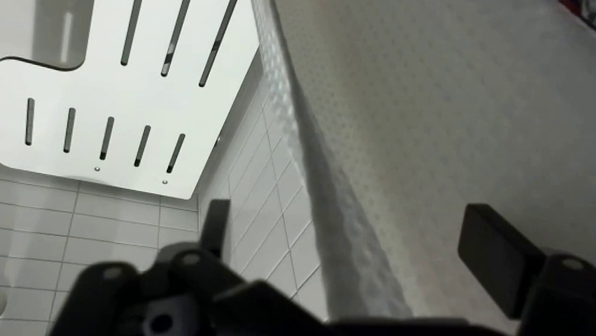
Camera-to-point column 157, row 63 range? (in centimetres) about 96 centimetres
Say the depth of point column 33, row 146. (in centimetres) about 107 centimetres
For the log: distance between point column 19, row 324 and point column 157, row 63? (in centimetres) about 65 centimetres
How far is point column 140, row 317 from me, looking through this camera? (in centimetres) about 11 centimetres
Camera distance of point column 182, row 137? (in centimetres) about 112 centimetres
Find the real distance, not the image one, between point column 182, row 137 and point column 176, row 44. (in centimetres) about 27 centimetres
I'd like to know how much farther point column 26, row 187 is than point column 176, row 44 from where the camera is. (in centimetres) about 22 centimetres
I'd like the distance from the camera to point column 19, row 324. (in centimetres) about 91 centimetres
